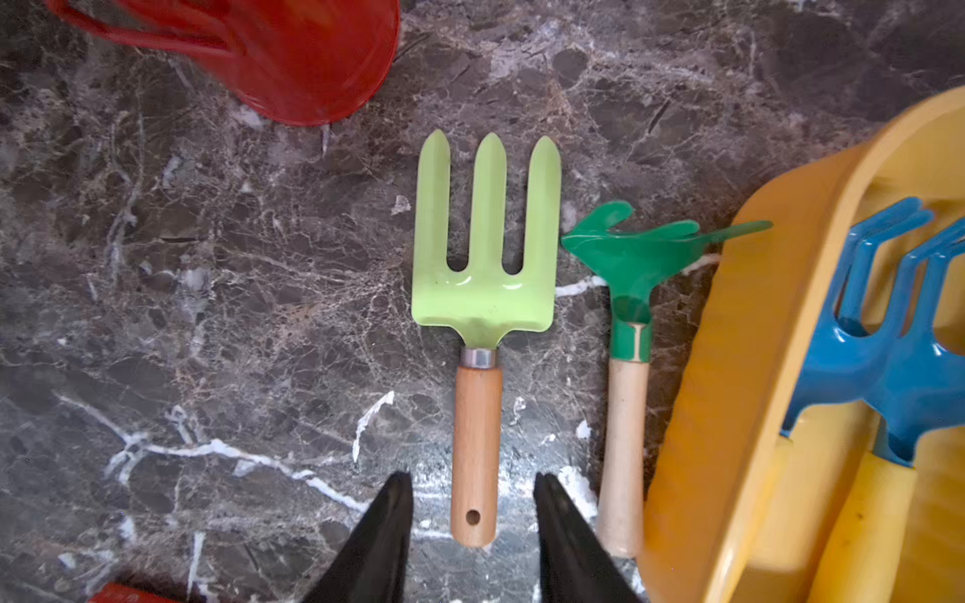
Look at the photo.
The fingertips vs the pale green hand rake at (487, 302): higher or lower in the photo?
Lower.

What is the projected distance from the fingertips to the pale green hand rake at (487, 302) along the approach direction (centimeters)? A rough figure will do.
Approx. 9cm.

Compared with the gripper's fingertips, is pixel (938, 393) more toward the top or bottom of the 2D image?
Top.

